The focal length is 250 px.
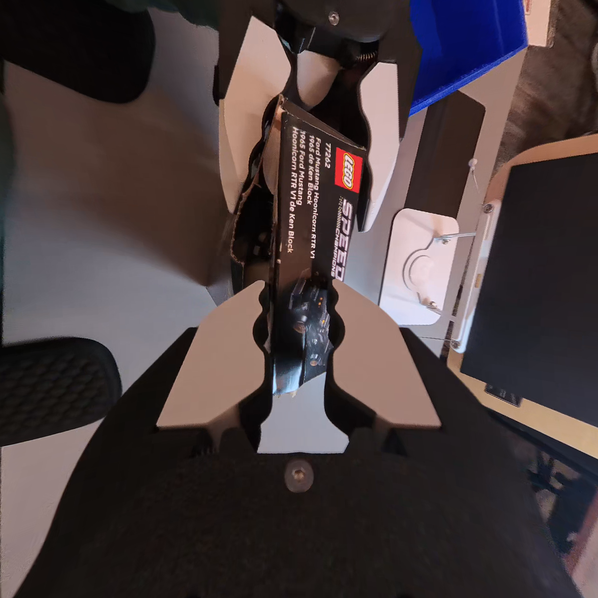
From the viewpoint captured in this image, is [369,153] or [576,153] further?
[576,153]

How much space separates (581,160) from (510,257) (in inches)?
4.55

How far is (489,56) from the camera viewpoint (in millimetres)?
365

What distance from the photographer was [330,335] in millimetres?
107

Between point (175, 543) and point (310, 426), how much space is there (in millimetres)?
513

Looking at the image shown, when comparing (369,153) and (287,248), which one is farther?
(369,153)

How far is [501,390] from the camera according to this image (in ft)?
1.104

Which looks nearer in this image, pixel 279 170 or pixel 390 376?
pixel 390 376

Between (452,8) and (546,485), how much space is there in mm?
3054

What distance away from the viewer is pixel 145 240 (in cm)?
34.5

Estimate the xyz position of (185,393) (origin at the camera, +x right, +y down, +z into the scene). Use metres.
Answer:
(-0.032, 0.026, 0.070)

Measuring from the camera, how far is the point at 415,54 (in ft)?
0.476

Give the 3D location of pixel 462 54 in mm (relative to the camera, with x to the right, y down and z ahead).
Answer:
(252, -377, 387)

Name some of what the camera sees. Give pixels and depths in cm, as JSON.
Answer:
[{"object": "blue bin", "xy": [469, 48], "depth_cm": 37.7}, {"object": "dark screen", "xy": [533, 258], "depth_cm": 30.6}]

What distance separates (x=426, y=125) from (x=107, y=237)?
54.9 centimetres

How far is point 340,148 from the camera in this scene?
5.31 inches

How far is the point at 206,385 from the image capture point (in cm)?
7.2

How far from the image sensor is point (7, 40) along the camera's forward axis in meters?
0.256
